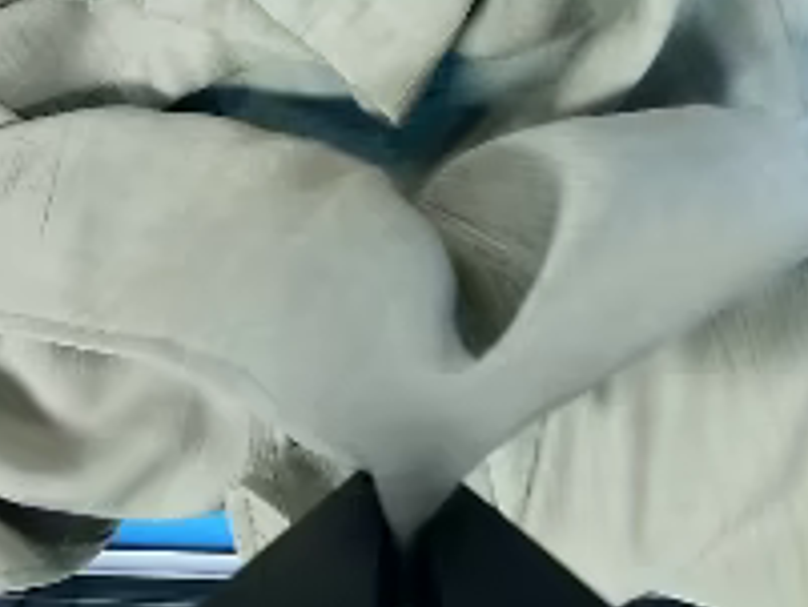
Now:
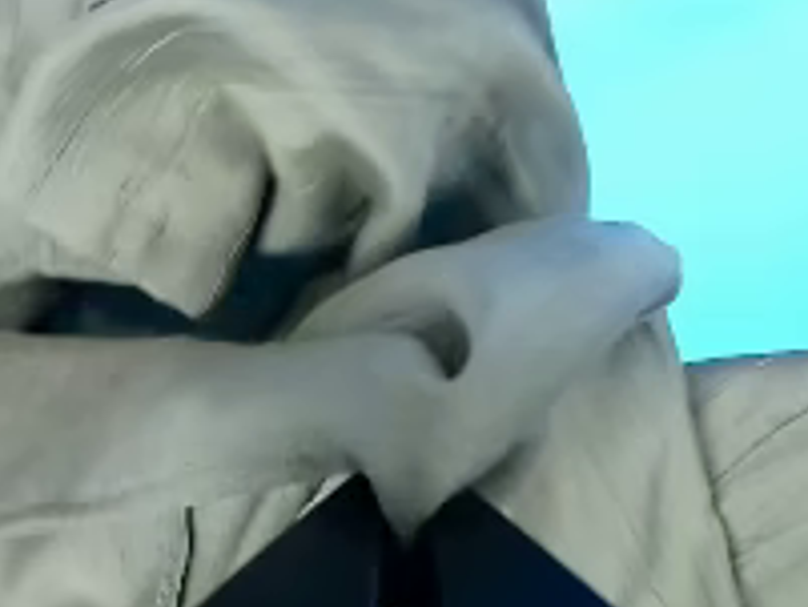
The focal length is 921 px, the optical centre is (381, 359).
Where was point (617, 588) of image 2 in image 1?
[743, 495]
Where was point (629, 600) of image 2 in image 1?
[752, 510]
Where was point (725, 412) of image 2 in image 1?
out of view
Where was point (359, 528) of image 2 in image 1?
on the gripper
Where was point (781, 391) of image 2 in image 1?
out of view
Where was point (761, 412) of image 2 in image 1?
out of view
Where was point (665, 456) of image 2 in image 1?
out of view
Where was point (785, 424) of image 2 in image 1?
out of view
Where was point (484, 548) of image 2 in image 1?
on the gripper
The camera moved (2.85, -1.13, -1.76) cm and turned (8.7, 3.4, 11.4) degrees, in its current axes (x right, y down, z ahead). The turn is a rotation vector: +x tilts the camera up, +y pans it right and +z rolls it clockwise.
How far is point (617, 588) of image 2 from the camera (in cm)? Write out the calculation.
Same point in image 1: (743, 495)
Lens distortion: small
With the camera's turn undone = (743, 495) rotated by (-8.7, -3.4, -11.4) degrees = (724, 566)
Shift in x = 724 − 617 = 107 px
Pixels from centre = 724 − 381 = 343 px
Depth = (focal length × move right − pixels from centre × move ahead) / shift = (921 × 2.85 − 343 × (-1.76)) / 107 = (2624.85 − (-603.68)) / 107 = 3228.53 / 107 = 30.2 cm
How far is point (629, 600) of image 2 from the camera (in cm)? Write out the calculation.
Same point in image 1: (752, 510)
Lens distortion: small
With the camera's turn undone = (752, 510) rotated by (-8.7, -3.4, -11.4) degrees = (737, 579)
Shift in x = 737 − 629 = 108 px
Pixels from centre = 737 − 381 = 356 px
Depth = (focal length × move right − pixels from centre × move ahead) / shift = (921 × 2.85 − 356 × (-1.76)) / 108 = (2624.85 − (-626.56)) / 108 = 3251.41 / 108 = 30.1 cm
